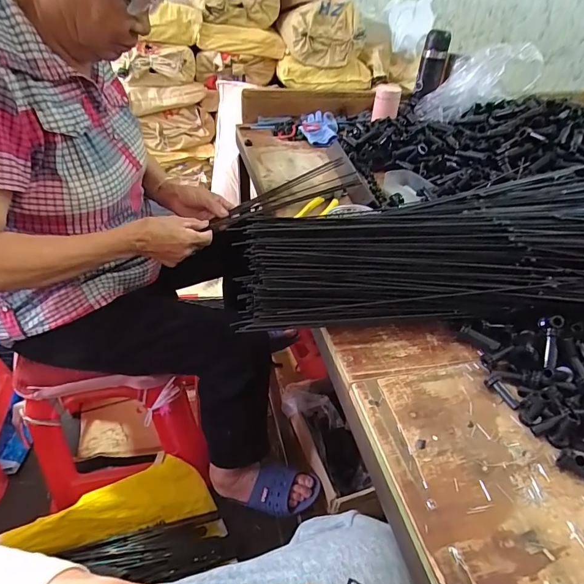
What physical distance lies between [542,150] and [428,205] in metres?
0.33

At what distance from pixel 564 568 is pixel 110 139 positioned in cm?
78.1

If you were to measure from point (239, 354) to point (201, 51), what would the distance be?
198.2cm

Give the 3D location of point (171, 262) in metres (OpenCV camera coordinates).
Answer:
(-0.198, -0.049, 0.664)

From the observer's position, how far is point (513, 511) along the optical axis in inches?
13.06

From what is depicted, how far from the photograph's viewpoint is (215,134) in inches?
86.83

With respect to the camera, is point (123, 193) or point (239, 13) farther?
point (239, 13)

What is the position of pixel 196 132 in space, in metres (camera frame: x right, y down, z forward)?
(-0.517, -0.865, 2.188)

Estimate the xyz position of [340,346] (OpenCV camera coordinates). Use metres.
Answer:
(0.056, 0.063, 0.467)

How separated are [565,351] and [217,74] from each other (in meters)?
2.05

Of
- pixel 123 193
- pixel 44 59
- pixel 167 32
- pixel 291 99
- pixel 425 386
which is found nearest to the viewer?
pixel 425 386

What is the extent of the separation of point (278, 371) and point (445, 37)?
1070mm

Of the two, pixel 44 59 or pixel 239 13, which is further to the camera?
pixel 239 13

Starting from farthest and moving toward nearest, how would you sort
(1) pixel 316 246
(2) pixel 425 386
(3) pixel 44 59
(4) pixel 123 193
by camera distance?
(4) pixel 123 193 → (3) pixel 44 59 → (1) pixel 316 246 → (2) pixel 425 386

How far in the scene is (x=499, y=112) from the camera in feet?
2.70

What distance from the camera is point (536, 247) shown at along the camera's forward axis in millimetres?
478

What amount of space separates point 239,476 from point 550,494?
0.67 meters

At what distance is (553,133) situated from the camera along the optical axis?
73.6 centimetres

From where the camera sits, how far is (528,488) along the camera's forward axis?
34.7cm

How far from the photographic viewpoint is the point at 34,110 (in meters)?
0.54

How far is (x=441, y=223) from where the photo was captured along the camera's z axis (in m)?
0.50

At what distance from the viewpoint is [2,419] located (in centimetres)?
110.3

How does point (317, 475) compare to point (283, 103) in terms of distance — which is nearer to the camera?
point (317, 475)
